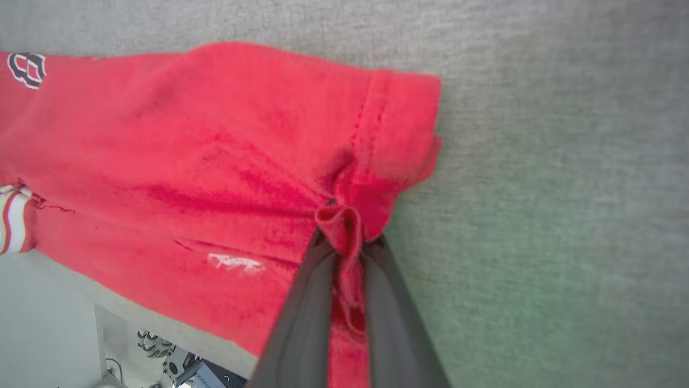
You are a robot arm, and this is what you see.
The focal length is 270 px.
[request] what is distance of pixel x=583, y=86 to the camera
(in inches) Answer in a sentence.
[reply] The depth of pixel x=583, y=86 is 3 inches.
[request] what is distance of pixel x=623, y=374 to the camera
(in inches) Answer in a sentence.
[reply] The depth of pixel x=623, y=374 is 3 inches.
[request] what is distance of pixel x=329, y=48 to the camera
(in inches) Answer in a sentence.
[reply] The depth of pixel x=329, y=48 is 4 inches.
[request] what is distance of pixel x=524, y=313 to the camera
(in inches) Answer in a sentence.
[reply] The depth of pixel x=524, y=313 is 3 inches.
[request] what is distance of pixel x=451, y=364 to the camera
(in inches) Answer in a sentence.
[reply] The depth of pixel x=451, y=364 is 4 inches.
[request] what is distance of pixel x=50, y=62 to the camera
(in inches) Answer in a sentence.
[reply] The depth of pixel x=50, y=62 is 6 inches.
